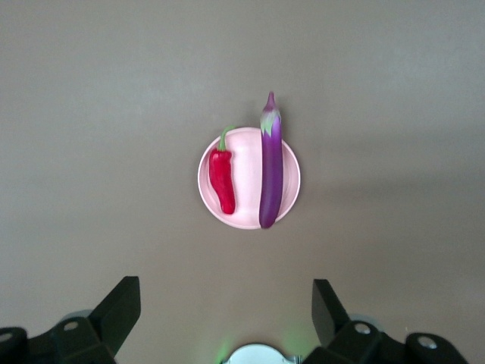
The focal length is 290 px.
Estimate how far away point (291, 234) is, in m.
0.62
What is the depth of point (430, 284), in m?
0.62
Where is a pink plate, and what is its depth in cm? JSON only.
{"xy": [243, 140], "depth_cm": 57.1}
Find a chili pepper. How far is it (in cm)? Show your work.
Position in the image: (220, 159)
Endpoints: (221, 134), (222, 210)
Apparent span = √((222 − 221)² + (210 − 134)²) = 76 px
Physical span ≈ 14.9 cm
Depth = focal length × physical span / apparent span = 290 × 14.9 / 76 = 56.9 cm
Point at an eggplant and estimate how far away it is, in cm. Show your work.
Position in the image: (271, 183)
Endpoints: (270, 226), (273, 93)
Apparent span = √((273 − 270)² + (226 − 93)²) = 133 px
Physical span ≈ 24.5 cm
Depth = focal length × physical span / apparent span = 290 × 24.5 / 133 = 53.4 cm
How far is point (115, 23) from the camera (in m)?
0.54
